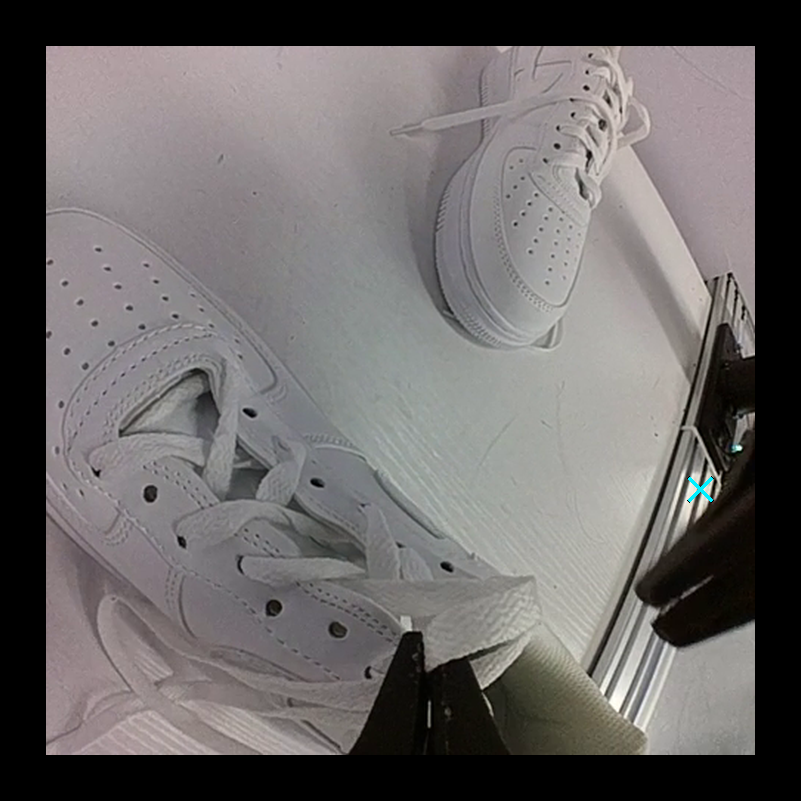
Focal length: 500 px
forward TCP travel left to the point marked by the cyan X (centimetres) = 28.8
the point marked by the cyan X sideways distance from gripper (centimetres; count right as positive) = 25.4
